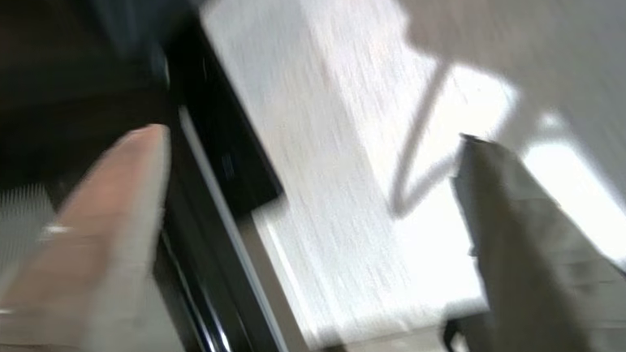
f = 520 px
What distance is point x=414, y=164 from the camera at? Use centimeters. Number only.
28.9
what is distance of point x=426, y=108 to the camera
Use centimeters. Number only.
27.6
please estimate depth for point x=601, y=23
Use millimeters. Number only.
225
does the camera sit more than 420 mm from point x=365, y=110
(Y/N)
N
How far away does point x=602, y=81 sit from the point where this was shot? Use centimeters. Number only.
23.0
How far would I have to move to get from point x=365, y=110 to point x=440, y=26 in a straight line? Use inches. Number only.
2.4
